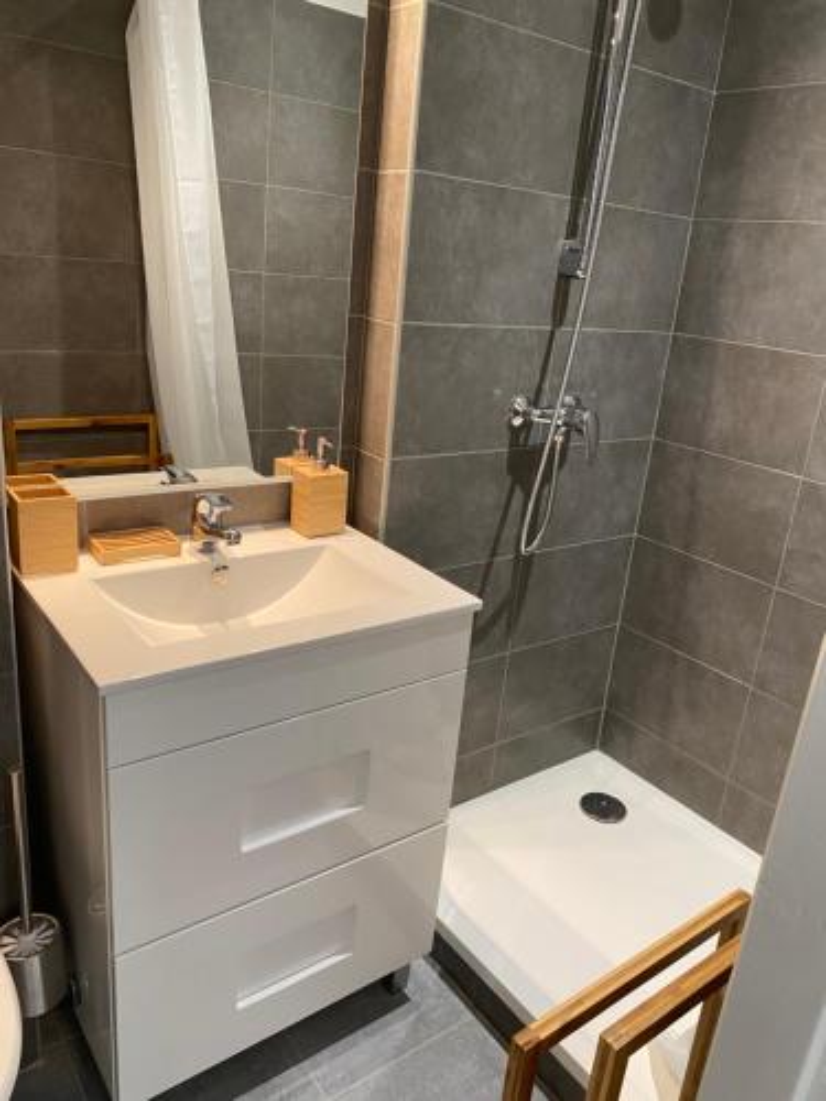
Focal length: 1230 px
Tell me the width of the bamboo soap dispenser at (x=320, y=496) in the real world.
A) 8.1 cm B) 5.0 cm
A
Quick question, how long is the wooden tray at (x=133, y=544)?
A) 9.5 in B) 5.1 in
B
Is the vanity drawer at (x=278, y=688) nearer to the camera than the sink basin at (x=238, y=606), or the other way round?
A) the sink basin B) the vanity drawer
B
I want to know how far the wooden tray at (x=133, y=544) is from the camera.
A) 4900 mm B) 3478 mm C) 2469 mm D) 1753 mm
D
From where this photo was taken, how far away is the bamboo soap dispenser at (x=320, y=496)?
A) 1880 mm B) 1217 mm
A
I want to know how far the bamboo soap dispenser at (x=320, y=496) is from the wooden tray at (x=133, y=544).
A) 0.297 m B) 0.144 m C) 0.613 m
A
